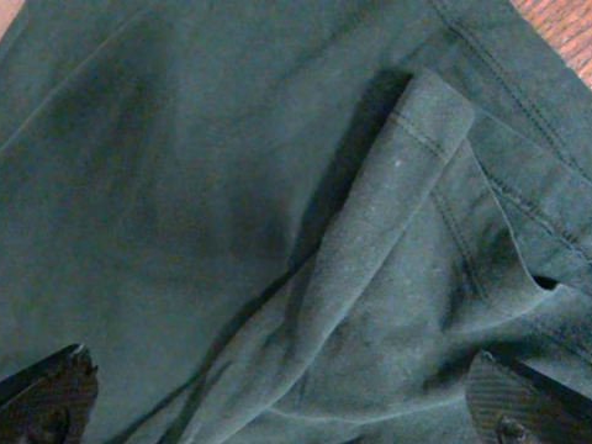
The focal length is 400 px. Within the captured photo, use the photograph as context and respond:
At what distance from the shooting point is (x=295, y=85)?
20.8 cm

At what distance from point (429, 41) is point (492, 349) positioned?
0.147 metres

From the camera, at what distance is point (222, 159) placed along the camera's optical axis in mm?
225

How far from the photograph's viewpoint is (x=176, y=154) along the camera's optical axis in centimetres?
23.4

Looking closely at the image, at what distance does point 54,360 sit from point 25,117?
25.5 cm

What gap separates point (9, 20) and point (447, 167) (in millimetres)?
300

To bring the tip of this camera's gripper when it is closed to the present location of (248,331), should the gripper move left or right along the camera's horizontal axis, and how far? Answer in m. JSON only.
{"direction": "left", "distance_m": 0.023}

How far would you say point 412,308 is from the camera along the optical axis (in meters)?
0.198

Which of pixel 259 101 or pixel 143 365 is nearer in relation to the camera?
pixel 259 101

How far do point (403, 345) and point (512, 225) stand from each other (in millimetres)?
76

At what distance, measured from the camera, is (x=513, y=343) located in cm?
18.7

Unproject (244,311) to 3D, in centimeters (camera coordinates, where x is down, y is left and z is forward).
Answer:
(5.1, 3.0, 23.0)

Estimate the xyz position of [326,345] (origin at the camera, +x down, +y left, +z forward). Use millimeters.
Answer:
(66, -16, 213)

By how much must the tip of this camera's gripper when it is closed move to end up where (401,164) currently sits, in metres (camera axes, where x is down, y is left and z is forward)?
(-0.059, -0.049, 0.080)

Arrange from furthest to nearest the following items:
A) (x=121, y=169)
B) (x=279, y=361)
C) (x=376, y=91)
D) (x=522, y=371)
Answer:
(x=121, y=169) > (x=279, y=361) > (x=376, y=91) > (x=522, y=371)

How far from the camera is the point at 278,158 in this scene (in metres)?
0.215

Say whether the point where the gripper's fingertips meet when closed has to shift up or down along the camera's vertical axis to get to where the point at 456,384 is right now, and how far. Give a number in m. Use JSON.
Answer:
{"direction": "down", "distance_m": 0.043}

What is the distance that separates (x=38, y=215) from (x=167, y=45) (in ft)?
0.494

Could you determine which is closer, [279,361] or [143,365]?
[279,361]

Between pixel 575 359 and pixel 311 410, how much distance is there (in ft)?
0.421

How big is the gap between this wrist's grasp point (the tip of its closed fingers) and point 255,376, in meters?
0.146

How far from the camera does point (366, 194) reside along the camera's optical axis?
0.181m

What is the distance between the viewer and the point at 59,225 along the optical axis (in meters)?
0.268

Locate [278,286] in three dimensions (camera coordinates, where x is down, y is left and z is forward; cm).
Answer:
(3.6, 1.0, 22.1)

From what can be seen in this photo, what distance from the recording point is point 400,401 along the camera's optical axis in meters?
0.202

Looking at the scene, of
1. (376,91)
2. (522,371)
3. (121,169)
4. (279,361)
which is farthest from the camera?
(121,169)

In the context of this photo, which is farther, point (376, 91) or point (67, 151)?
point (67, 151)
